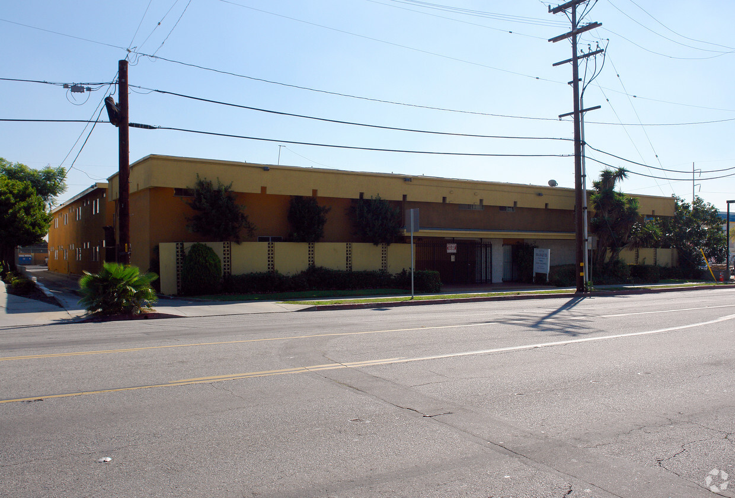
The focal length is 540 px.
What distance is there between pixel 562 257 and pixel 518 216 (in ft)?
12.3

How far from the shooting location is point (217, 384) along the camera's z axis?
6.83 meters

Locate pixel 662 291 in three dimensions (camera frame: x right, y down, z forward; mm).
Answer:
(14249, 2072, 26234)

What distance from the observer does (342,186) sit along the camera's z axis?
25188 millimetres

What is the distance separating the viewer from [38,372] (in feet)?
24.4

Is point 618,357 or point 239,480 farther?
point 618,357

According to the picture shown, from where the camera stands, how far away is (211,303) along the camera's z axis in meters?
18.6

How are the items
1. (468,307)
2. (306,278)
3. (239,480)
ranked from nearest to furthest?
(239,480), (468,307), (306,278)

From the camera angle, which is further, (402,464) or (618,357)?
(618,357)

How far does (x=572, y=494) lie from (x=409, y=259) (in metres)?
21.8

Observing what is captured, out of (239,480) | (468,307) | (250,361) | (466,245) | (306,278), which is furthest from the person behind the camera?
(466,245)

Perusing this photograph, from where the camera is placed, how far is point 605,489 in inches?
156

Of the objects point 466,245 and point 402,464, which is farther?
point 466,245

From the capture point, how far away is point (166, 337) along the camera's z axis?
35.1 feet

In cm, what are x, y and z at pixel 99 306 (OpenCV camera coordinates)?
(-722, 154, 1465)

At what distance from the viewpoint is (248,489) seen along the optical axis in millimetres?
3898

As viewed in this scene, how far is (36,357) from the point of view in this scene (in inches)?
334

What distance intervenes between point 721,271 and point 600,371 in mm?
34400

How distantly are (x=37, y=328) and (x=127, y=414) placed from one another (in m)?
8.64

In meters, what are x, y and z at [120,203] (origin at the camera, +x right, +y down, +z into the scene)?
(-7.65, -1.42, 16.86)

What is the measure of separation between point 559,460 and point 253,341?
677 centimetres

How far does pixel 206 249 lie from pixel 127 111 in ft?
19.9

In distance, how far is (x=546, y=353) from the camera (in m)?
9.09
